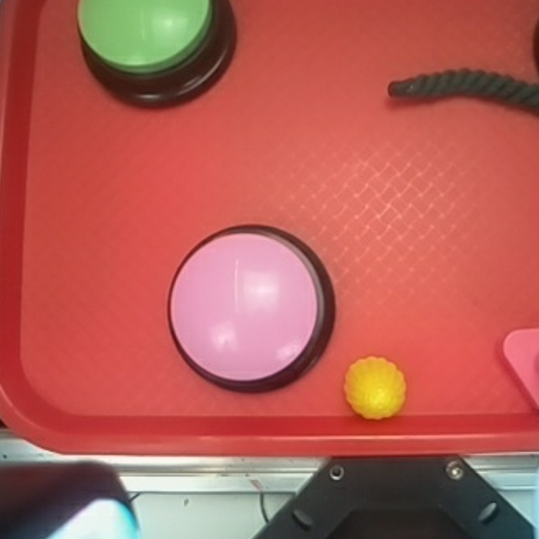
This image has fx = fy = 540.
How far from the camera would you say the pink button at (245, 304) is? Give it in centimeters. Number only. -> 25.5
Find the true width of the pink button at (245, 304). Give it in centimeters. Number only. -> 7.9
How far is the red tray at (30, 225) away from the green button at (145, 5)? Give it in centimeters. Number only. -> 13.2
